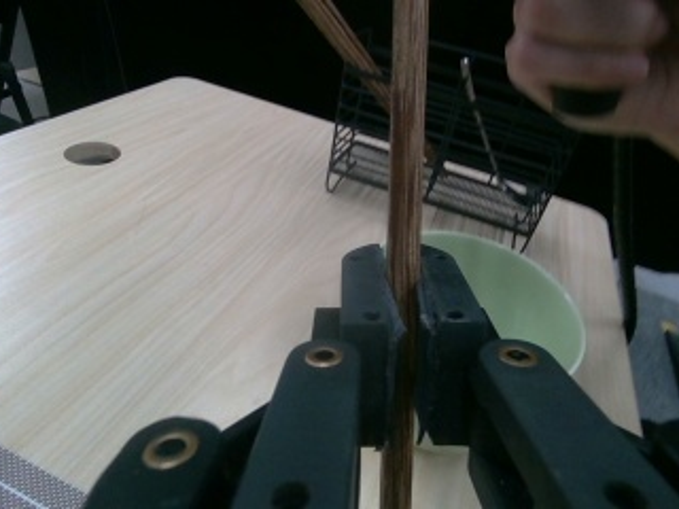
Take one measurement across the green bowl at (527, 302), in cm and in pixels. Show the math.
Physical size ≈ 10.7 cm
Edges: (442, 231), (582, 355)
Size in pixels = √((582 - 442)² + (355 - 231)²) = 187 px
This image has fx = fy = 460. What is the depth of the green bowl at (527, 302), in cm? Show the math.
Depth = focal length · physical size / size in pixels = 460 · 10.7 / 187 = 26.3 cm
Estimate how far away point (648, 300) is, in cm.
160.2
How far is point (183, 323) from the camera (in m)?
0.31
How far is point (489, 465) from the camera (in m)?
0.07
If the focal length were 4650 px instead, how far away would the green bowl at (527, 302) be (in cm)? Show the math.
Depth = focal length · physical size / size in pixels = 4650 · 10.7 / 187 = 266.1 cm
